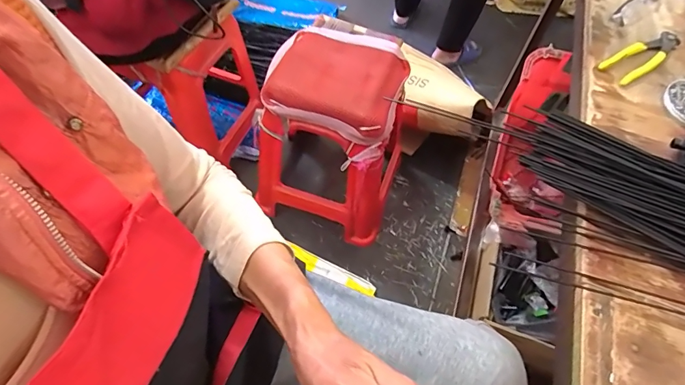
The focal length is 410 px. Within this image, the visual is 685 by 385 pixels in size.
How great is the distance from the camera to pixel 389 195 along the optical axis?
1321mm

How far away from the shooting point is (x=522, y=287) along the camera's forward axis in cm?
97.4

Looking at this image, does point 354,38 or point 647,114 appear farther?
point 354,38

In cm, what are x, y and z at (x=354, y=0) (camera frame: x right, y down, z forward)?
(5.9, -94.7, 202.9)

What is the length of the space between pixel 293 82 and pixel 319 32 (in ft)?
0.608

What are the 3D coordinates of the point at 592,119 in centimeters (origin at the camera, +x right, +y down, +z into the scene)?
(33.1, -9.7, 54.5)

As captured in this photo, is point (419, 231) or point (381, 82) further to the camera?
point (419, 231)

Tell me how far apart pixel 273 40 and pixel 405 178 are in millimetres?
746

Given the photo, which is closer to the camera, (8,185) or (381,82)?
(8,185)

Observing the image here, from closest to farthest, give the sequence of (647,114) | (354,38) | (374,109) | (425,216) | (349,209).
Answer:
1. (647,114)
2. (374,109)
3. (354,38)
4. (349,209)
5. (425,216)

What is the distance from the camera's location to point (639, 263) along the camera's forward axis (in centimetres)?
42.1

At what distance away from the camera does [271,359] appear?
44.1 centimetres

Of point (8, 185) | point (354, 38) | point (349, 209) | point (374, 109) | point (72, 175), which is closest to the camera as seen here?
point (8, 185)

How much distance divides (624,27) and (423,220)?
0.746 metres

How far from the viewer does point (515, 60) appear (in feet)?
5.299

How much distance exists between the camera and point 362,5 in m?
2.010

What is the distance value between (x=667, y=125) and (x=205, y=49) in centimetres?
89.9

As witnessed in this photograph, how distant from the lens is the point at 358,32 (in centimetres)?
101.8

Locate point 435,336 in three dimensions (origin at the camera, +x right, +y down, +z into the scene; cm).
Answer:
(9.6, 14.9, 42.6)

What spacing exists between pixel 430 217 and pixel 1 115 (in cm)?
118.6

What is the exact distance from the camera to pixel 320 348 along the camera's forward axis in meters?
0.267

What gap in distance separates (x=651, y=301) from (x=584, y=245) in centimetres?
7.6

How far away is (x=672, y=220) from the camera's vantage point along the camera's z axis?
0.433 meters
